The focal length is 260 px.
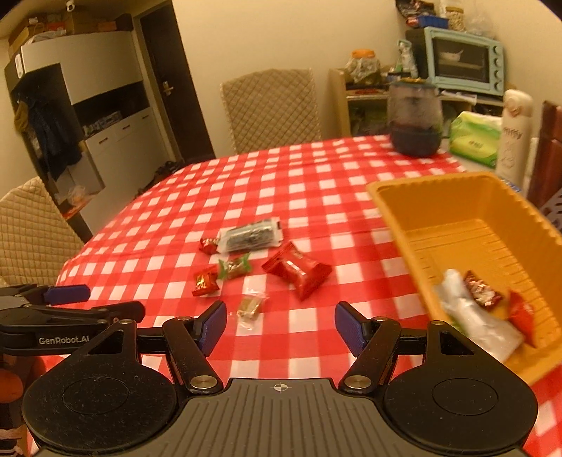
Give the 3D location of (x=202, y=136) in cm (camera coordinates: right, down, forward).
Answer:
(-94.8, -128.4, 289.0)

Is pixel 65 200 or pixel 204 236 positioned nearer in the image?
pixel 204 236

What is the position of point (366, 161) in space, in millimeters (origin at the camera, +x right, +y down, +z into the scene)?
(170, -162, 488)

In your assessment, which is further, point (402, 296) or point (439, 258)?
point (439, 258)

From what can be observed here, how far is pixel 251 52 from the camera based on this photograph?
107.5 cm

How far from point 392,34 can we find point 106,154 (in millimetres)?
2367

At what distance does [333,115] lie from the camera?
127.9 cm

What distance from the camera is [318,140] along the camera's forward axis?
113.0 cm

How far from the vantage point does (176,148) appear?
9.807 ft

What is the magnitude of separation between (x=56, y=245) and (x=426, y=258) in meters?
1.120

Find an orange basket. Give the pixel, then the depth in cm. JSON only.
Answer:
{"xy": [438, 196], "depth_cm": 29.3}

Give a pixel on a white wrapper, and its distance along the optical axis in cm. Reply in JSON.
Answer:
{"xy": [471, 312], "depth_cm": 18.3}

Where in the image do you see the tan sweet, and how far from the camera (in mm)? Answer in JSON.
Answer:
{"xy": [249, 308], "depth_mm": 261}

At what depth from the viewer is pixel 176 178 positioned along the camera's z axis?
2.086 ft

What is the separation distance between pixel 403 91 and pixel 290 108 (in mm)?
746

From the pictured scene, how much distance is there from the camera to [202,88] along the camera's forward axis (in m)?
1.209

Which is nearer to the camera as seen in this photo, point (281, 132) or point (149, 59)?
point (281, 132)

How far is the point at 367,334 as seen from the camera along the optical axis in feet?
0.301

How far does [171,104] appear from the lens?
265.8 cm

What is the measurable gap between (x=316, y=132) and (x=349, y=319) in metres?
1.153
